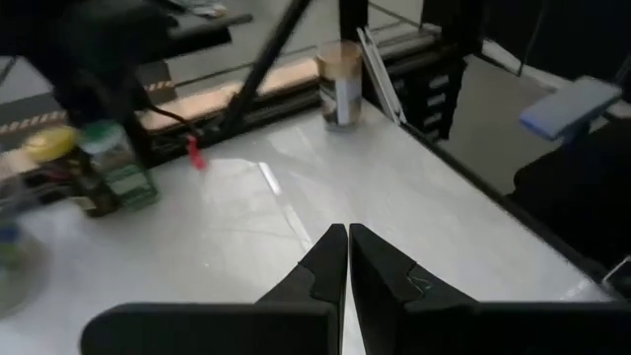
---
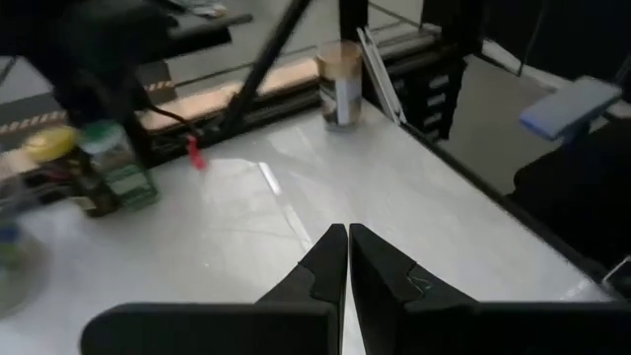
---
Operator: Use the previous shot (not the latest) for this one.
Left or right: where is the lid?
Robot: Left.
